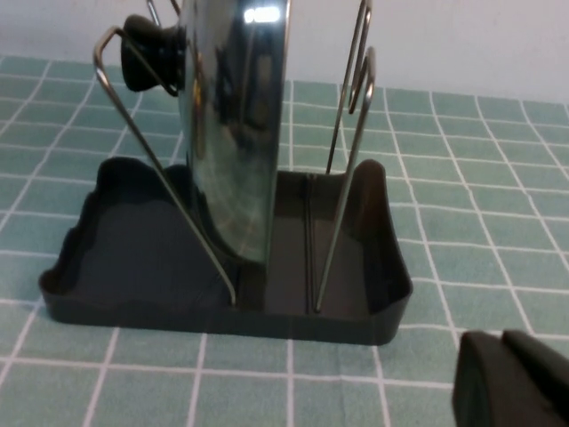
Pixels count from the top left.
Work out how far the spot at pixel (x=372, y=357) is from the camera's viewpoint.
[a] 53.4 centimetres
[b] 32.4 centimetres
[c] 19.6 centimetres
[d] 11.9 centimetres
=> [b]
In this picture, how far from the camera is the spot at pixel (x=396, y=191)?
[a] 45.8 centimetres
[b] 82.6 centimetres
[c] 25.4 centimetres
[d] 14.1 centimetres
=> [a]
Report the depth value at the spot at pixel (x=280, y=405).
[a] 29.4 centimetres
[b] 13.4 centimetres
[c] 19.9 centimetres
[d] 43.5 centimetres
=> [a]
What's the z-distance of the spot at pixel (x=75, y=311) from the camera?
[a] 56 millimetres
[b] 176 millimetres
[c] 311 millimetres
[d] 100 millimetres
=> [c]
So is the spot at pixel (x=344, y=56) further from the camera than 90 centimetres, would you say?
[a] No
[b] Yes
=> [a]
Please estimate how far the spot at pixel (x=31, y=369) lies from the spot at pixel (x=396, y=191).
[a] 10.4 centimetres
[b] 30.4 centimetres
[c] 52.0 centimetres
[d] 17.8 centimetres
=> [b]
